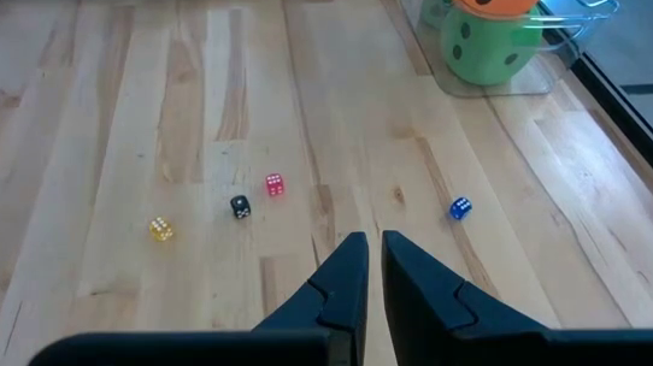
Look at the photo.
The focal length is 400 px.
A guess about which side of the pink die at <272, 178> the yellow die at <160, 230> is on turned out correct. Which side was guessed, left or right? left
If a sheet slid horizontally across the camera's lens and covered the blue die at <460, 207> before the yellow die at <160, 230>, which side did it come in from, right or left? right
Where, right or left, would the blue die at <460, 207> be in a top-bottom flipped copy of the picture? right
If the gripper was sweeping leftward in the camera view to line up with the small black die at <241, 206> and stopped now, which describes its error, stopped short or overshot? stopped short
